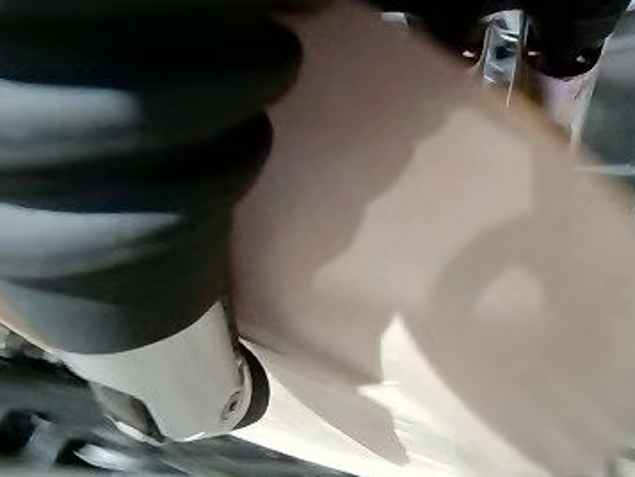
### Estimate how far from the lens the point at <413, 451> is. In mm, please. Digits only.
126

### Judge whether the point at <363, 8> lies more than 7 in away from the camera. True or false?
false

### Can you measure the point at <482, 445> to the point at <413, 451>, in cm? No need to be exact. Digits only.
2

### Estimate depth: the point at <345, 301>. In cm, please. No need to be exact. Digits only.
9

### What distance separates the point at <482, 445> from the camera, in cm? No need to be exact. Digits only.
11

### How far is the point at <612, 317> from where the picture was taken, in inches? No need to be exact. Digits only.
4

